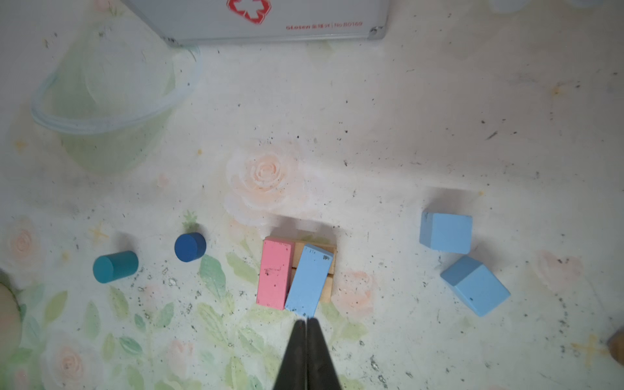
The distance between the lens and pixel (293, 72) is 0.239 metres.
Pixel (515, 154) sits 0.197 metres from the camera.
A straight line from pixel (43, 21) to pixel (515, 154) would be 0.605 metres long.
The camera's distance to pixel (259, 306) comes out to 0.245 metres.
In the comparison between pixel (131, 167) and pixel (336, 233), the closer to the camera is pixel (336, 233).
The distance separating pixel (336, 233) and pixel (320, 102) is roughly 0.131 metres.
The distance between the lens and pixel (320, 102) is 0.233 metres.
The estimated depth of pixel (43, 21) from the camera is 0.311 metres.
